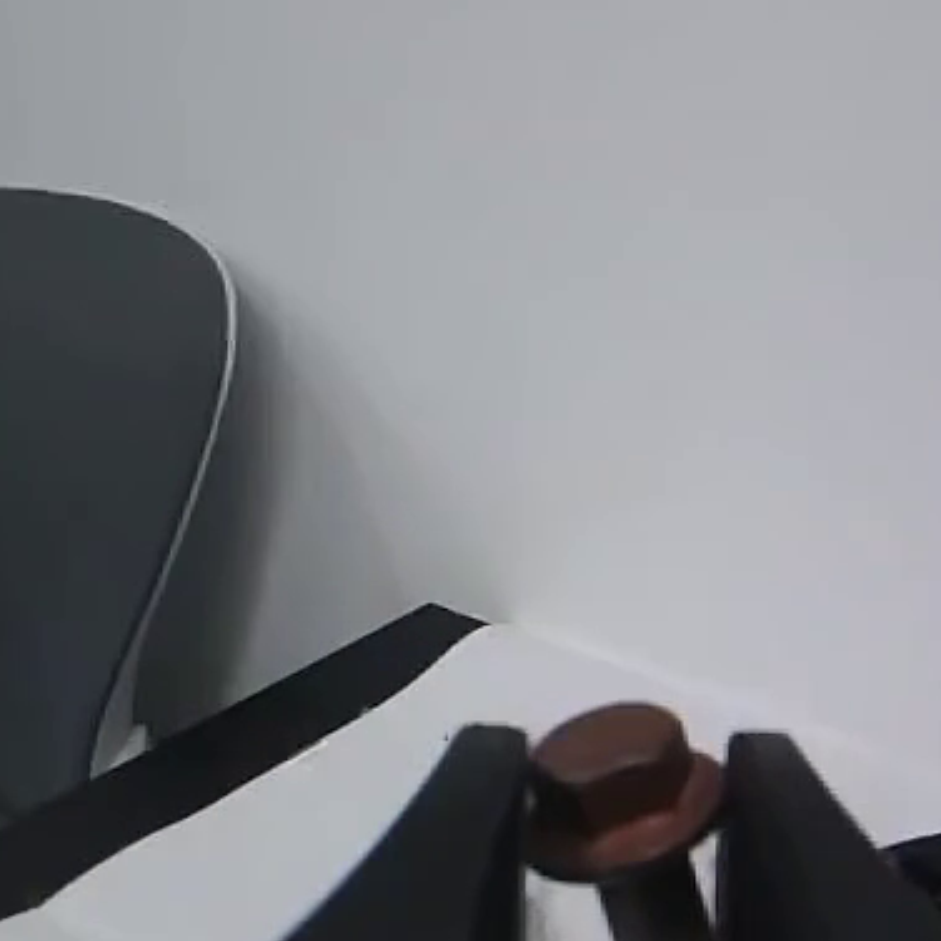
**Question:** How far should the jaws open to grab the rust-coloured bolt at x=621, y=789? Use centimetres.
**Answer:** Around 1.7 cm, I'd say.

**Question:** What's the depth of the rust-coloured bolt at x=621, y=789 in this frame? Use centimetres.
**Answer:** 10.7 cm from the camera.

